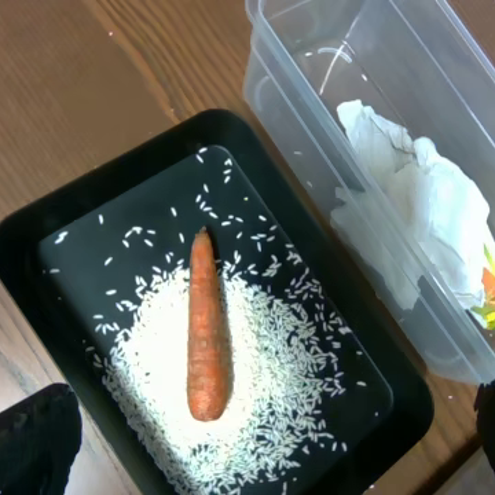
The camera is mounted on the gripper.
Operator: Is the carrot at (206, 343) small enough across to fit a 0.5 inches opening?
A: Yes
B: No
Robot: B
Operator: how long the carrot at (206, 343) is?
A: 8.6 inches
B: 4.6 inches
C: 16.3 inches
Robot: B
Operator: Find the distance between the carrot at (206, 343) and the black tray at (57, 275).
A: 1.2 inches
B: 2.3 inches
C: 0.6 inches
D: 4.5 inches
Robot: D
